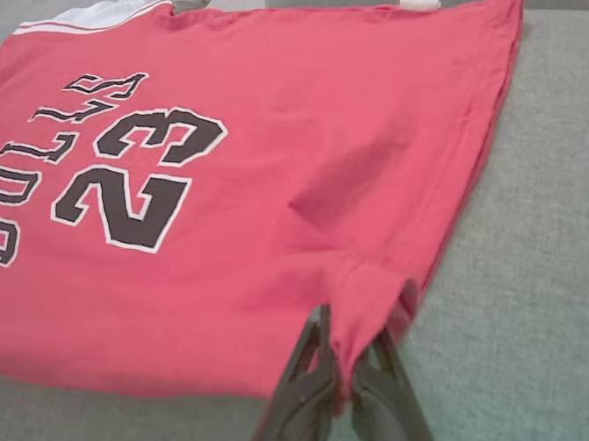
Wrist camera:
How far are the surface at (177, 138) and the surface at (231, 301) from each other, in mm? about 113 millimeters
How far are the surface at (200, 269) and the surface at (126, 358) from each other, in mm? about 48 millimeters
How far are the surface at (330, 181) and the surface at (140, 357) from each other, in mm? about 108 millimeters
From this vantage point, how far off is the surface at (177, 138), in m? about 0.25 meters
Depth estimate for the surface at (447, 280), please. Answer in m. about 0.17 meters
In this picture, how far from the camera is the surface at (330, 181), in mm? about 201 millimeters
